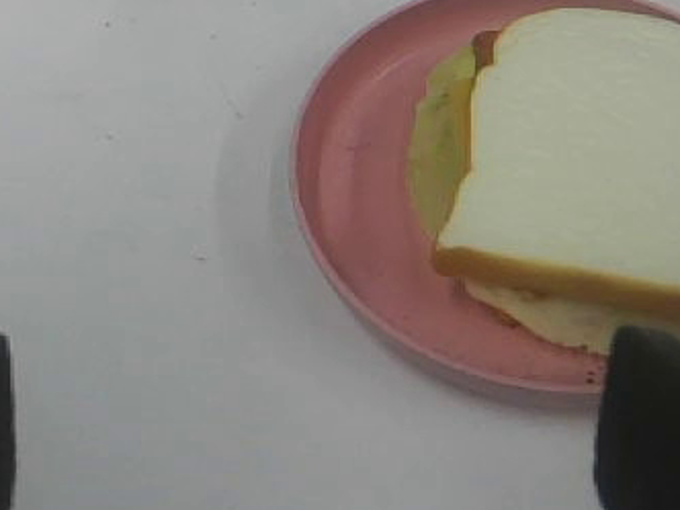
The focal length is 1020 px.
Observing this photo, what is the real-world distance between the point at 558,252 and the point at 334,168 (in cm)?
11.9

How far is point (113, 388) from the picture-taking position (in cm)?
39.5

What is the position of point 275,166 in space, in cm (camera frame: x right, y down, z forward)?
(-2.9, -3.9, 45.3)

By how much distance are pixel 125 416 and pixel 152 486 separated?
2.9 centimetres

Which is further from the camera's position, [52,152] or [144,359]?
[52,152]

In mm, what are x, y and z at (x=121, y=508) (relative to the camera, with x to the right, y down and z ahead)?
(-77, 88, 370)

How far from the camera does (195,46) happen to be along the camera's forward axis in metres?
0.496

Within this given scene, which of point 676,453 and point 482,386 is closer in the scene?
point 676,453

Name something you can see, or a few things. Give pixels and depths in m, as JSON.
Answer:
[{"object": "pink round plate", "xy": [334, 168], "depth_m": 0.446}, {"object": "sandwich", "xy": [595, 168], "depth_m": 0.386}]

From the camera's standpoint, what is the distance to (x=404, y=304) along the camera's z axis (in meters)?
0.409

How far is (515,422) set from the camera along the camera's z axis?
1.257ft

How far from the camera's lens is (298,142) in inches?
16.79

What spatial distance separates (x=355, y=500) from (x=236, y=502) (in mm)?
41

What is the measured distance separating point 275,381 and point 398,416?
0.157 feet

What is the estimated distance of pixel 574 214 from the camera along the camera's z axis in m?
0.373

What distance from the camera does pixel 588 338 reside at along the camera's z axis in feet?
1.258

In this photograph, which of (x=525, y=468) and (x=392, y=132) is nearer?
(x=525, y=468)

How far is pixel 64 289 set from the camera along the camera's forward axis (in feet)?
1.376
